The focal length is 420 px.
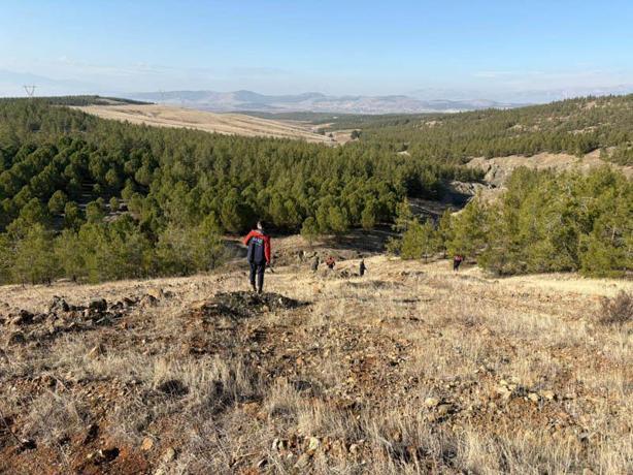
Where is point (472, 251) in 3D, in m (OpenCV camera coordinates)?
(14.96, 1.33, 40.53)

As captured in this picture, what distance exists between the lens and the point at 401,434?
4.94m

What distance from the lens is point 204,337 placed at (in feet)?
28.2

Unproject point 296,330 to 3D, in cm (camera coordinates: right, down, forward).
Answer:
(-45, 210, 955)

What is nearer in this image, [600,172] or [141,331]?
[141,331]

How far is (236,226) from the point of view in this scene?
205 feet

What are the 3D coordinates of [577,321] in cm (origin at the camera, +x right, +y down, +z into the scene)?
(774, 249, 1253)

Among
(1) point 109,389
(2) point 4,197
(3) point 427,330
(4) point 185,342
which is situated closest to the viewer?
(1) point 109,389

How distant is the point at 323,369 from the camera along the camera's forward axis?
7293mm

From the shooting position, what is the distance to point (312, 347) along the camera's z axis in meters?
8.48

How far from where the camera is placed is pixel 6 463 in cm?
459

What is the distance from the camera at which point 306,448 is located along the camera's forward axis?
15.1ft

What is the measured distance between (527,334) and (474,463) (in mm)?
6707

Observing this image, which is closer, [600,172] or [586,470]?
[586,470]

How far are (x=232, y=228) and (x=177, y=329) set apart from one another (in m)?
54.3

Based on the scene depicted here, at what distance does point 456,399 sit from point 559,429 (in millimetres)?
1313

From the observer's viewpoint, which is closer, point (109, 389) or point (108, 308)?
point (109, 389)

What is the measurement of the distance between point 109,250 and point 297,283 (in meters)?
26.2

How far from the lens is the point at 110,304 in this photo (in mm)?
12094

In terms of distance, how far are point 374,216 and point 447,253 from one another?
75.8ft

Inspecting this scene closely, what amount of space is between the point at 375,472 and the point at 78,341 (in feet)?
22.2

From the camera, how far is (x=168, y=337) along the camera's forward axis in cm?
862

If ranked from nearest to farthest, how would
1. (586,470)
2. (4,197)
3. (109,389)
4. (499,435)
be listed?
(586,470)
(499,435)
(109,389)
(4,197)
